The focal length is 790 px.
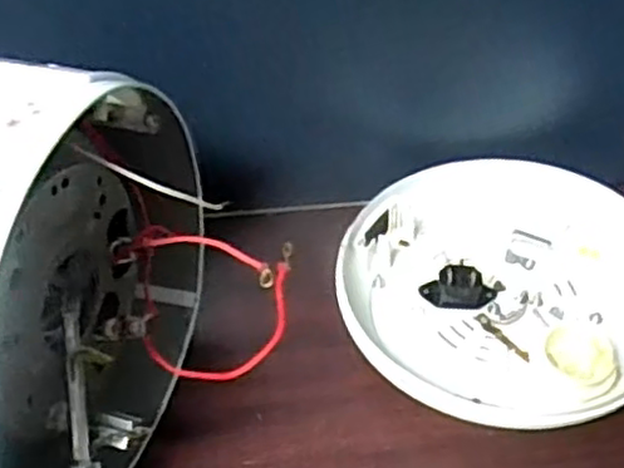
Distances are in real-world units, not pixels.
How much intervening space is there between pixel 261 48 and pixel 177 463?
33.3 centimetres

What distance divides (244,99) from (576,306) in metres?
0.299

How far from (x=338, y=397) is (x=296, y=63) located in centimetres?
29.0

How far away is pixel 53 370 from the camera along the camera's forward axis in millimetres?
375

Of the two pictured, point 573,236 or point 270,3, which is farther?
point 270,3

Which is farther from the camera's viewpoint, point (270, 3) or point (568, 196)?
point (270, 3)

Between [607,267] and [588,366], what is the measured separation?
0.089 metres

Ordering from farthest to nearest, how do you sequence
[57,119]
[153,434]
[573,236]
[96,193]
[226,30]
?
[226,30] → [573,236] → [153,434] → [96,193] → [57,119]

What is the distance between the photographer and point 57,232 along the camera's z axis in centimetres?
36.4

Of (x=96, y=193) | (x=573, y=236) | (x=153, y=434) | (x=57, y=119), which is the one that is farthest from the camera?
(x=573, y=236)

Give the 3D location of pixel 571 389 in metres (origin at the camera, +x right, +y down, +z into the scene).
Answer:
(0.146, 0.087, 0.428)

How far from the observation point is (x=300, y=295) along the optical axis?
50.7 centimetres

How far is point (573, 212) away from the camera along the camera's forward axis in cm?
52.2

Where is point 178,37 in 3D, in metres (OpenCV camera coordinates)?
(-0.097, -0.144, 0.595)

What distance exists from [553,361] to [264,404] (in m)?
0.170

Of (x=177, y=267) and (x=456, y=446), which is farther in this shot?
(x=177, y=267)

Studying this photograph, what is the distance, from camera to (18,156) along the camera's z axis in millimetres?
299

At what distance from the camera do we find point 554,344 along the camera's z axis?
0.444 metres

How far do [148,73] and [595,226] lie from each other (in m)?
0.334

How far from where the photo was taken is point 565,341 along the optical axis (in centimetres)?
44.3

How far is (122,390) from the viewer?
0.441m

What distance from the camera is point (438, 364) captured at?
45.6 cm

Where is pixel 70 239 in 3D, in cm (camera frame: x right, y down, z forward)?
(-11.4, 0.3, 38.0)
